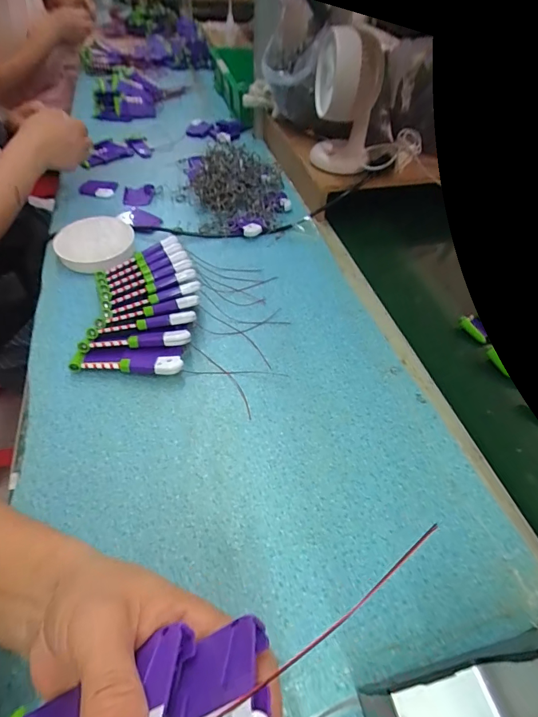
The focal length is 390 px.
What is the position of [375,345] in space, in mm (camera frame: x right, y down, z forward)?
(134, -16, 488)

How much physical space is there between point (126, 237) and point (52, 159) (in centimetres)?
22.4

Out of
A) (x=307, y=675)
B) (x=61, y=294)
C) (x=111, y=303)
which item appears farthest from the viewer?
(x=61, y=294)

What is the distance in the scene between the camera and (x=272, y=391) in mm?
429

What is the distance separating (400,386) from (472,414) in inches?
3.28

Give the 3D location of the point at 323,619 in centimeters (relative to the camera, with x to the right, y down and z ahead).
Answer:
(4.1, 19.6, 29.1)

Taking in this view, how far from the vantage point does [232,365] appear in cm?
45.1

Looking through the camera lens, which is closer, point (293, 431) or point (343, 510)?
point (343, 510)

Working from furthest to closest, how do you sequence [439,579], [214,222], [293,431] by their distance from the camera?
1. [214,222]
2. [293,431]
3. [439,579]

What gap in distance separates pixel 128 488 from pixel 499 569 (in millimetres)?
325

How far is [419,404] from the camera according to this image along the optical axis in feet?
1.409

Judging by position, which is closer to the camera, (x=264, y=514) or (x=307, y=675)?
(x=307, y=675)

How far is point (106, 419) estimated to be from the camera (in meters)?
0.396

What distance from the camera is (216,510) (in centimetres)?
34.0

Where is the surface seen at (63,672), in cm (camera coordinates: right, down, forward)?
(-9.7, 14.9, 18.4)

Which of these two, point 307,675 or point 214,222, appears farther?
point 214,222

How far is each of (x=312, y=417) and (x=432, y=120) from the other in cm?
72.8

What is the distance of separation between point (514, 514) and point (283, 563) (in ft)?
0.720

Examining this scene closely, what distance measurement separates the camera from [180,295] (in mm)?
469

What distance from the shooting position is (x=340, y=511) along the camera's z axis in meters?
0.345

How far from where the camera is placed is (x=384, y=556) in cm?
32.2

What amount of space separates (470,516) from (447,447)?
69mm

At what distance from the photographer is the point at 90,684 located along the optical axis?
137 millimetres
